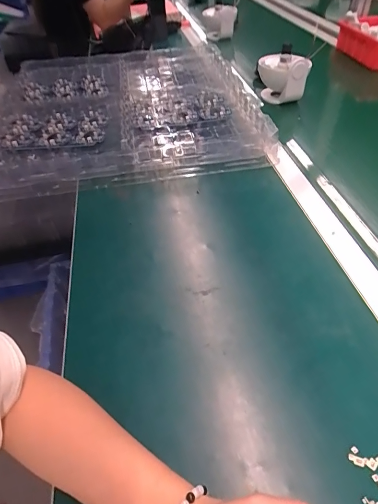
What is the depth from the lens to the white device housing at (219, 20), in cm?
125.7
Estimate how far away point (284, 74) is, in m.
0.75
